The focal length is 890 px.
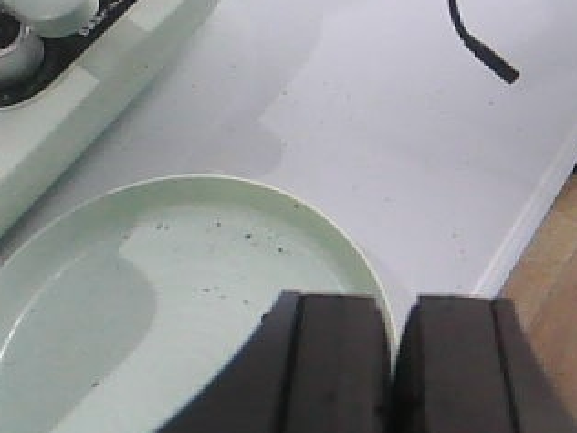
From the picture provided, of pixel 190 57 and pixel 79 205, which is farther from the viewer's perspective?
pixel 190 57

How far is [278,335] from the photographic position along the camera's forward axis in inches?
3.98

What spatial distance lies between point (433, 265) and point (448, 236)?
0.017 metres

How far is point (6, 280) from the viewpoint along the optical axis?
40.9 centimetres

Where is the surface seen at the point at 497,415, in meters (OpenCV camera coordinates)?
(0.020, 0.019, 0.087)

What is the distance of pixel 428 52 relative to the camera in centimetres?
46.8

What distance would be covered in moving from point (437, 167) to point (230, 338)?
129mm

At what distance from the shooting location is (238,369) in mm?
93

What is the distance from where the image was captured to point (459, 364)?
95mm

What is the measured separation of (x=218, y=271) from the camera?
16.48 inches

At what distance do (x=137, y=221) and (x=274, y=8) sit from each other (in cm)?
14.4

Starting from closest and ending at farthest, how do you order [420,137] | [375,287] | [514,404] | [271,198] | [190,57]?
1. [514,404]
2. [375,287]
3. [271,198]
4. [420,137]
5. [190,57]

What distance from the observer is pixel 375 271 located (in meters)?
0.416

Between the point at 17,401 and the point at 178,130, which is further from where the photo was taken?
the point at 178,130

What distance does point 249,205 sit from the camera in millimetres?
425

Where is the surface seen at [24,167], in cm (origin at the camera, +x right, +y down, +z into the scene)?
(-10.9, -2.1, 39.2)

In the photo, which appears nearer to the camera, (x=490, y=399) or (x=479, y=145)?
(x=490, y=399)

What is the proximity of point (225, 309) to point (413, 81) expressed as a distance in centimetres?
15.4

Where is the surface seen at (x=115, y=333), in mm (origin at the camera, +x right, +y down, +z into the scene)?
(-74, 51, 410)

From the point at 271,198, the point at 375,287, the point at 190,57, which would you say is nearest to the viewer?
the point at 375,287

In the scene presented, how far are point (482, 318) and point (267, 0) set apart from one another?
1.343ft

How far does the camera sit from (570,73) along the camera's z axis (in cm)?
45.5

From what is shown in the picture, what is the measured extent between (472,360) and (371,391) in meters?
0.012
